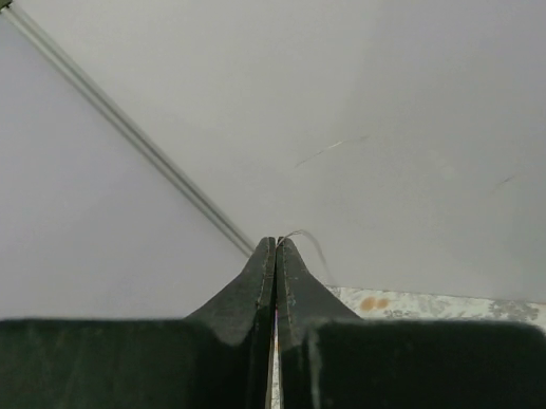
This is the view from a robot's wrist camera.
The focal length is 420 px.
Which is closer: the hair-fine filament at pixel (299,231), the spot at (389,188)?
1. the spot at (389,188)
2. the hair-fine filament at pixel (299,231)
1
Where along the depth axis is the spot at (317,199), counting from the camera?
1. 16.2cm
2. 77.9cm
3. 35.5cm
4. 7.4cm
2
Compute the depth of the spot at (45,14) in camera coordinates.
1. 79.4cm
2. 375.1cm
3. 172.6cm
1
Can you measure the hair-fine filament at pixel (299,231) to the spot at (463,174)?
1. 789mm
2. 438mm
2
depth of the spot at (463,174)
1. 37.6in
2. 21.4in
2
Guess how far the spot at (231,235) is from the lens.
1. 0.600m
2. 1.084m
2
